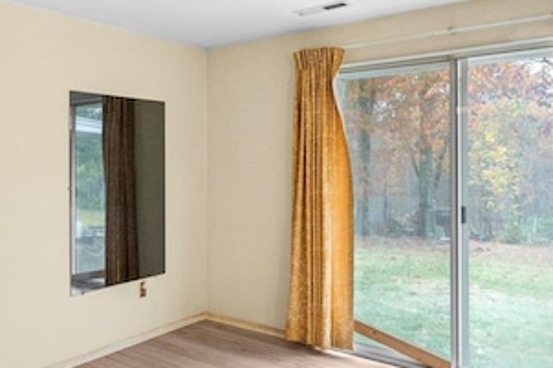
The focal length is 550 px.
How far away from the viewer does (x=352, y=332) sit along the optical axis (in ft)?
13.3

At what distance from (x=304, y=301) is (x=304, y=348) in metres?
0.33

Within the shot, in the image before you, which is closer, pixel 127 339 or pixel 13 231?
pixel 13 231

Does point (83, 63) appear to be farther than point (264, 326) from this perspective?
No

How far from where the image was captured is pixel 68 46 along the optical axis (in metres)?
3.37

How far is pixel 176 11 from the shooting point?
3.44m

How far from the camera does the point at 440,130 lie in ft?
12.3

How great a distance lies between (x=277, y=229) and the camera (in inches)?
172

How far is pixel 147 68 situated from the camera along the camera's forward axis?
402 cm

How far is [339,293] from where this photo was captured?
406 cm

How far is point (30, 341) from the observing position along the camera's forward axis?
3.18m

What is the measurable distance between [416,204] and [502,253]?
55 centimetres

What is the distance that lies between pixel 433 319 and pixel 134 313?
202 centimetres

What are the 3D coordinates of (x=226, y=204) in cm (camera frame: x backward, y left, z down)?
(-462, 44, 17)

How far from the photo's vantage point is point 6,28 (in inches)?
117

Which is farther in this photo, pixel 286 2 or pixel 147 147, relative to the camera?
pixel 147 147

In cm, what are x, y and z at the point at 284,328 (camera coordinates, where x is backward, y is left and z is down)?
(-440, -3, 111)

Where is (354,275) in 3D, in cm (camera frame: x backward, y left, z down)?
(-410, -50, 64)

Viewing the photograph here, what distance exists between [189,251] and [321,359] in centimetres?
134

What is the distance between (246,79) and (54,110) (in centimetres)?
168

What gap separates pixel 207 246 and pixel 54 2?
8.00 feet
